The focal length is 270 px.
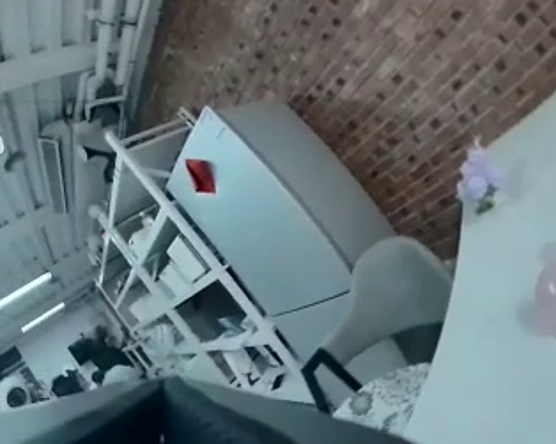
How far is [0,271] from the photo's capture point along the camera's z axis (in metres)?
2.248

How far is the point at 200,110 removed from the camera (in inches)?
68.57

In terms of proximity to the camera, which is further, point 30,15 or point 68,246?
point 68,246

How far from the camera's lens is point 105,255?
2385mm

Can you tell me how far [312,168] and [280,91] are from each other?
1.818 ft

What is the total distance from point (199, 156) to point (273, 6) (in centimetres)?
88.3

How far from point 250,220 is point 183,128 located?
98.1cm

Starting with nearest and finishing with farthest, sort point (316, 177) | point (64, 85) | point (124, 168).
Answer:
1. point (316, 177)
2. point (124, 168)
3. point (64, 85)

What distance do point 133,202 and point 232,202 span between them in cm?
123.5

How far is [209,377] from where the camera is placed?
1.999 meters

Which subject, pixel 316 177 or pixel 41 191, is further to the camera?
pixel 41 191

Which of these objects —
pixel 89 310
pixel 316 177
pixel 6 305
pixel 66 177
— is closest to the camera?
pixel 316 177

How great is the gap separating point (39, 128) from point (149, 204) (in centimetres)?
123.1

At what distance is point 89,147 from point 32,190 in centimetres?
98.3

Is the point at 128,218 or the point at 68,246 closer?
the point at 128,218

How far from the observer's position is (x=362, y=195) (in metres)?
1.344

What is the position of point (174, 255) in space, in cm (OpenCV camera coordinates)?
(-62.0, 20.6, 155.1)

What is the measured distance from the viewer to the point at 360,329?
2.943ft

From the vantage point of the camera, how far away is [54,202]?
7.098 ft

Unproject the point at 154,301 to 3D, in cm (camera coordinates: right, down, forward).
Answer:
(-110.2, 75.1, 223.7)

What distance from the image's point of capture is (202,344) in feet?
6.261

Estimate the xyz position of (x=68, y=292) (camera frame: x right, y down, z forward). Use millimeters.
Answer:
(-3297, 1155, 3306)

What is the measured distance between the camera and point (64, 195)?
2158mm
